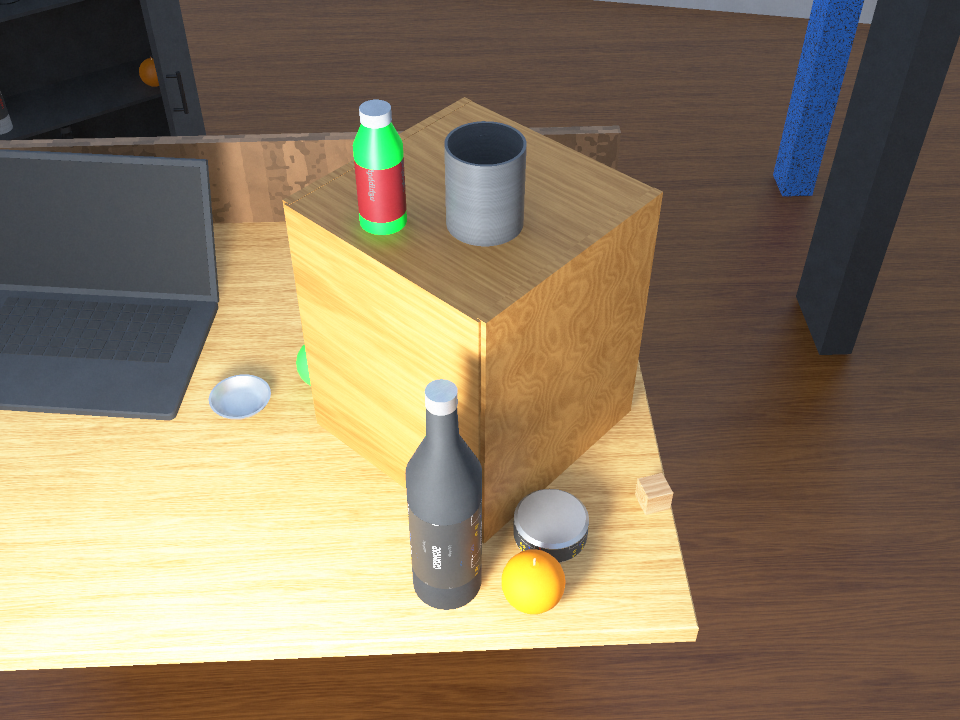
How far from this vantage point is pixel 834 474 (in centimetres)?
236.9

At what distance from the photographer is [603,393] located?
1272 millimetres

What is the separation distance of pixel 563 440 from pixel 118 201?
0.693 meters

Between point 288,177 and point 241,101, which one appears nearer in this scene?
point 288,177

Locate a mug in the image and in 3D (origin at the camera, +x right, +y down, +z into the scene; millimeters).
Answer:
[485, 189], at (5, -163, 1017)

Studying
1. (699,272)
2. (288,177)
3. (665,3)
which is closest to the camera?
(288,177)

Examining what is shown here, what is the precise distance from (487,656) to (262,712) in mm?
430

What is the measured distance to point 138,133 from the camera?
3189 mm

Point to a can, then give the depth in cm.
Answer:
[551,523], 119.5 cm

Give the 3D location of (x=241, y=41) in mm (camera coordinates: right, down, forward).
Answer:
(-849, -1134, 3794)

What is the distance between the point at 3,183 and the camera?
1.447 m

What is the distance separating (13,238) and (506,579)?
862 mm

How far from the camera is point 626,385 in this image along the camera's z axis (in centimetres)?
131.5

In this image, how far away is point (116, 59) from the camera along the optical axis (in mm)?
3015

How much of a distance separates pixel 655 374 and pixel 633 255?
147.3 centimetres

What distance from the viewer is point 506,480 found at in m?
1.181

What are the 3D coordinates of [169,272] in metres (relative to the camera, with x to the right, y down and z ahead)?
(-0.433, -0.122, 1.485)

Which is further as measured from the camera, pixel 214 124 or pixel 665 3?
pixel 665 3

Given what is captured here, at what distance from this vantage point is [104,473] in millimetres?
1290
